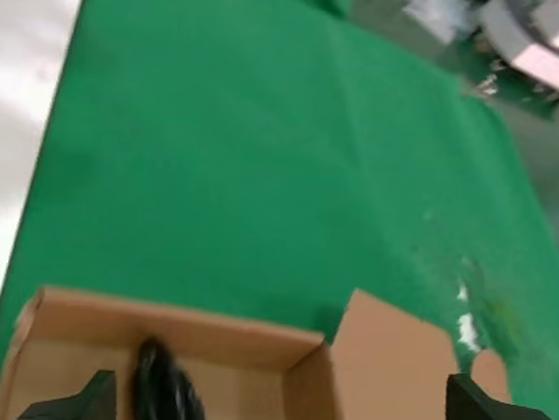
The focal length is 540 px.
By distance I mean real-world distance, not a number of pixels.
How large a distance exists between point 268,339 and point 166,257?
95 mm

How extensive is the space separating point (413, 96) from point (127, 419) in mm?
525

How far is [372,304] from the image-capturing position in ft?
1.290

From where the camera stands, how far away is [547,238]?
0.652 m

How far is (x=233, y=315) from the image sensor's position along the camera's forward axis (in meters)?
0.381

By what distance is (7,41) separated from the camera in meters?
0.400

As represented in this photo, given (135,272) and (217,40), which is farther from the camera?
(217,40)

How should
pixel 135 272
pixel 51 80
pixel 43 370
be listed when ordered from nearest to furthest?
pixel 43 370 < pixel 135 272 < pixel 51 80

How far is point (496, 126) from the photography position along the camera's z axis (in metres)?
0.753

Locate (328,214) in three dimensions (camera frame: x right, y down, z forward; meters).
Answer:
(0.044, 0.003, 0.486)

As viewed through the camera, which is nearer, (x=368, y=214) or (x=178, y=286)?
(x=178, y=286)

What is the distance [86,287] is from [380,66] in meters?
0.490

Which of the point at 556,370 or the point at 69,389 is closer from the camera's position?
the point at 69,389

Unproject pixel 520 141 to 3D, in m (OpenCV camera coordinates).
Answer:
(1.121, -0.322, 2.533)

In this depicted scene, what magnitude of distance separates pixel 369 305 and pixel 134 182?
193 millimetres

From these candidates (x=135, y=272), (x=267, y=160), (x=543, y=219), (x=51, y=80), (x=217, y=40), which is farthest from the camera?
(x=543, y=219)

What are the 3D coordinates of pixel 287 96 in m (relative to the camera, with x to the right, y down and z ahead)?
(0.008, -0.118, 0.549)

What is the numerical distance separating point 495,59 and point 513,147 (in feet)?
8.096

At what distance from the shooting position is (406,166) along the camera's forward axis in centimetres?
58.9

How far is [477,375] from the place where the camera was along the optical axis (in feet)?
1.516

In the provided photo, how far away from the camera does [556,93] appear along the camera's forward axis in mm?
2979

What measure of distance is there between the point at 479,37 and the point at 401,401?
304.5 centimetres

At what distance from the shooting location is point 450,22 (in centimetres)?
299.0
